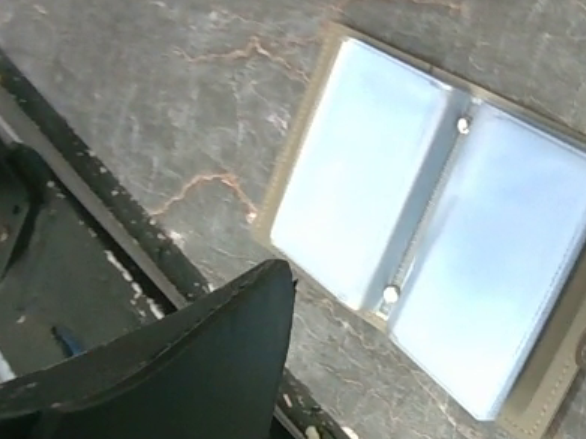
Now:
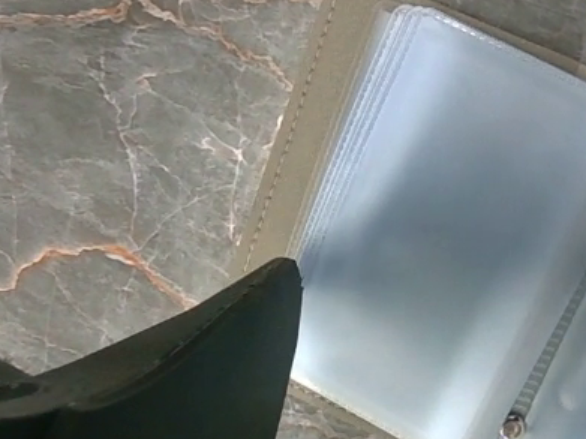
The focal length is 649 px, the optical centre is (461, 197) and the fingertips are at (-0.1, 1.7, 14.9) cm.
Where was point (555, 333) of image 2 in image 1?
[412, 236]
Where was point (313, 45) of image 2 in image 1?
[322, 64]
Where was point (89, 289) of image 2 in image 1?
[211, 200]
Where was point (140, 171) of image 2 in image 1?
[242, 134]
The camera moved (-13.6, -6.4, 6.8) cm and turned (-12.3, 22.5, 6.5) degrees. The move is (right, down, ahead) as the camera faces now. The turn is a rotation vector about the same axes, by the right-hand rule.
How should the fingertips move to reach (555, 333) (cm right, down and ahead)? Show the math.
Match in image 1: (412, 236)
Lens distortion: small
With the camera's turn undone = (412, 236) rotated by (12.3, -22.5, -6.5) degrees = (128, 113)
Shift in x = 128 - 555 = -427 px
Pixels from centre = 128 - 461 = -333 px
Depth = (focal length * move right - pixels from centre * move ahead) / shift = (649 * (-13.6) - (-333) * 6.8) / (-427) = (-8826.4 - (-2264.4)) / (-427) = -6562 / (-427) = 15.4 cm
Right of the camera = (x - centre x) * depth / focal length = (555 - 461) * 15.4 / 649 = 2.2 cm
Down from the camera = (y - centre y) * depth / focal length = (333 - 197) * 15.4 / 649 = 3.2 cm
Offset = (right, down, depth) - fingertips = (2.2, 3.2, 15.4) - (-0.1, 1.7, 14.9) = (2.3, 1.5, 0.5) cm
Is that point where the fingertips would close? maybe
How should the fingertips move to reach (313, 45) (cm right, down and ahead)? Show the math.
Match in image 1: (322, 64)
Lens distortion: small
With the camera's turn undone = (322, 64) rotated by (12.3, -22.5, -6.5) degrees = (-42, -97)
Shift in x = -42 - 313 = -355 px
Pixels from centre = -42 - 461 = -503 px
Depth = (focal length * move right - pixels from centre * move ahead) / shift = (649 * (-13.6) - (-503) * 6.8) / (-355) = (-8826.4 - (-3420.4)) / (-355) = -5406 / (-355) = 15.2 cm
Right of the camera = (x - centre x) * depth / focal length = (313 - 461) * 15.2 / 649 = -3.5 cm
Down from the camera = (y - centre y) * depth / focal length = (45 - 197) * 15.2 / 649 = -3.6 cm
Offset = (right, down, depth) - fingertips = (-3.5, -3.6, 15.2) - (-0.1, 1.7, 14.9) = (-3.4, -5.3, 0.3) cm
Is that point where the fingertips would close? no
